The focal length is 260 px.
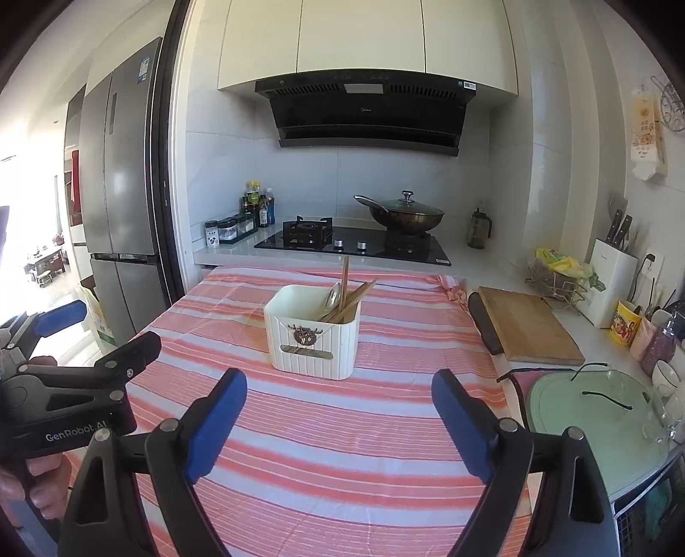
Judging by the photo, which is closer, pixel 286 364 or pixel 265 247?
pixel 286 364

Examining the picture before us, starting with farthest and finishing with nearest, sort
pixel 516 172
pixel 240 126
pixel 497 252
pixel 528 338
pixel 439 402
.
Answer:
pixel 240 126 → pixel 497 252 → pixel 516 172 → pixel 528 338 → pixel 439 402

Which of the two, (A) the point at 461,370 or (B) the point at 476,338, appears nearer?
(A) the point at 461,370

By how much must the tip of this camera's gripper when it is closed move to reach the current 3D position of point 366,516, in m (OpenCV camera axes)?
(0.034, 0.237, 0.111)

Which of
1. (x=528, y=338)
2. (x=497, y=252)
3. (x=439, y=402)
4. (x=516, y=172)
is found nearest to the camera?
(x=439, y=402)

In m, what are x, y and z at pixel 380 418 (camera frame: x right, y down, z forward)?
(0.068, 0.197, 0.390)

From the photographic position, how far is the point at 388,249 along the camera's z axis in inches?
39.91

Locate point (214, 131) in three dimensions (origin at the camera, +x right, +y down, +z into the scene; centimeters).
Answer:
(-54.2, -72.2, 89.6)

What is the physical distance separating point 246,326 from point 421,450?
0.47m

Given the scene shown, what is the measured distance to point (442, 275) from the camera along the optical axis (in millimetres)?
772

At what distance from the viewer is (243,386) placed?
114mm

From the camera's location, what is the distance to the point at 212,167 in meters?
0.96

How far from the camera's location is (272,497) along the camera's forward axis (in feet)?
0.85

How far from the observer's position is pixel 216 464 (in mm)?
291

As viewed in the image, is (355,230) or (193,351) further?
(355,230)

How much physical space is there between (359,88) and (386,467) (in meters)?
1.21

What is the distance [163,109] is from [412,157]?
114.4 centimetres

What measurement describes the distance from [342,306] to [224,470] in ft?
1.17

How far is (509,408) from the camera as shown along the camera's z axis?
0.36 metres

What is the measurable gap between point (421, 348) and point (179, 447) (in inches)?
21.36

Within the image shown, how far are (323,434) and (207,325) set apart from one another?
15.96 inches

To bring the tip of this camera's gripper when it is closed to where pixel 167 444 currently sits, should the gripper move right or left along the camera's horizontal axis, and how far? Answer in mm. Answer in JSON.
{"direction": "left", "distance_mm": 57}

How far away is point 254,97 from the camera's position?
1024 mm

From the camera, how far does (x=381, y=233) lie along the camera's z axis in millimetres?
1226

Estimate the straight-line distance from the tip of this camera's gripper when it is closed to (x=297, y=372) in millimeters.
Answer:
372

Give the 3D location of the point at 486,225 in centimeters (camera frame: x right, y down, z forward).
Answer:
(69.7, -33.4, 106.2)

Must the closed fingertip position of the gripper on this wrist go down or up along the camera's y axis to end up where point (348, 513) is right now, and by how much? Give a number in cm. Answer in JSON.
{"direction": "down", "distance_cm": 23.3}
